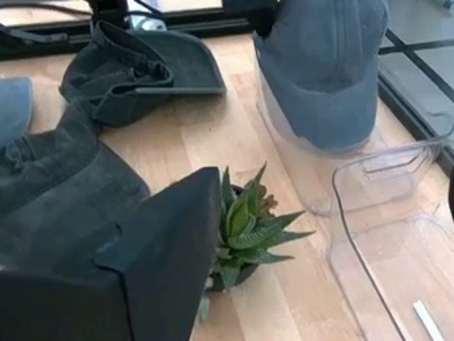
### From which side should air be blown at the hat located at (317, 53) to move it away from the photo's middle, right or left?
left

### With x growing to the right, is centre_x minus the hat's x less than zero?
yes

